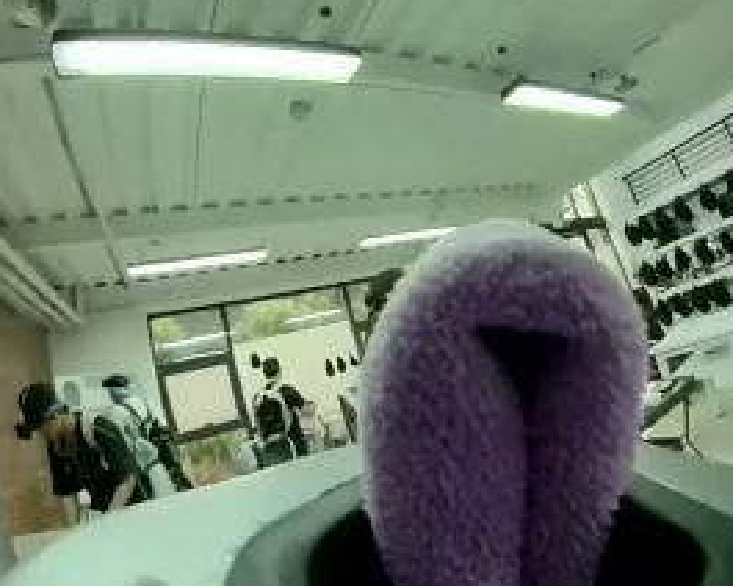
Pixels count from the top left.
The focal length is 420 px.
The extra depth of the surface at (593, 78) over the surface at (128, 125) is 0.4 m.
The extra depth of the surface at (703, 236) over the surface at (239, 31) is 1.0 m.
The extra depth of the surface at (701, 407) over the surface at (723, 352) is 0.7 m.
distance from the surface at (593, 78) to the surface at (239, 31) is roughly 2.6 m
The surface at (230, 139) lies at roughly 2.7 m from the camera.
